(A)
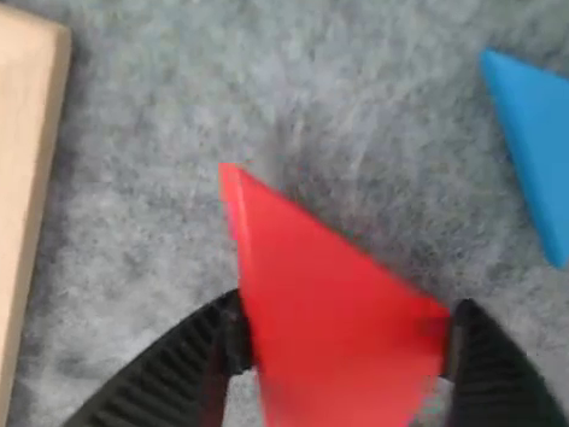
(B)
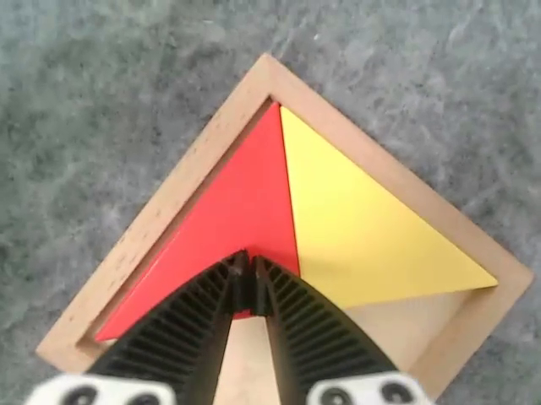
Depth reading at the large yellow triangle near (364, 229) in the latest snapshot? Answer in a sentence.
It's roughly 127mm from the lens.

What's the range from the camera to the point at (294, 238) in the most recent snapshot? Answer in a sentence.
The depth is 127mm.

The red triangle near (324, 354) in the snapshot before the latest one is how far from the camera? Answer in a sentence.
It's 114mm away.

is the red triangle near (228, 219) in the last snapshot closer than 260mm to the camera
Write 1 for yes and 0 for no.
1

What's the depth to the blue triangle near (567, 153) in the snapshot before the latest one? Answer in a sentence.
I'd say 99mm.

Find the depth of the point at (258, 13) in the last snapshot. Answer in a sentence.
Its depth is about 126mm.

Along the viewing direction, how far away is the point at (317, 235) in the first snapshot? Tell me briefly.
106mm, roughly.

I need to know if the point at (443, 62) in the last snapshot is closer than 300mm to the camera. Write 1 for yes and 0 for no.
1

